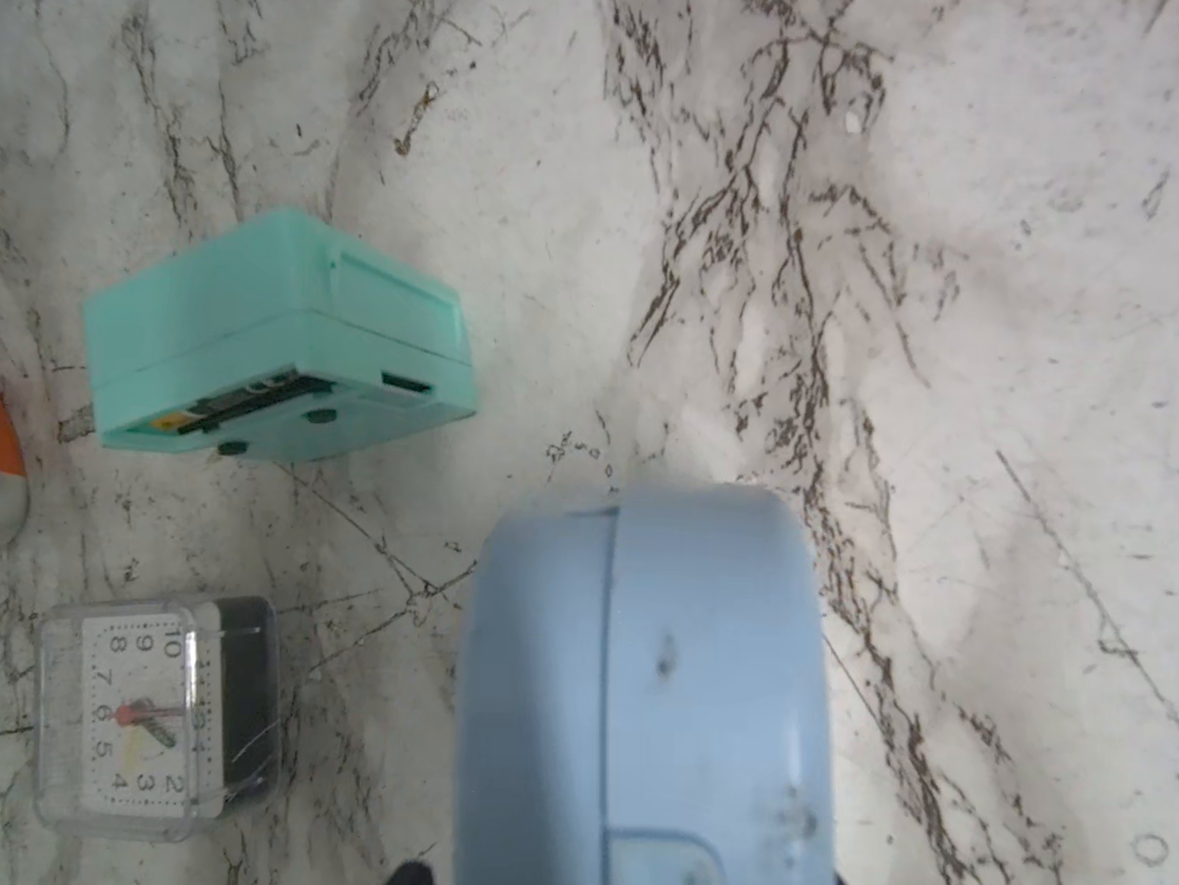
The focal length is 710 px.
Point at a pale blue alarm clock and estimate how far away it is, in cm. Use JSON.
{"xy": [645, 784], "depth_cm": 6.5}
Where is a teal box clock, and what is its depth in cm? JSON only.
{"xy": [277, 346], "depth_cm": 12.1}
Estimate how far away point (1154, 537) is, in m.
0.128
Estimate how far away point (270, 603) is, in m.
0.190
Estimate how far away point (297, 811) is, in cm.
18.8
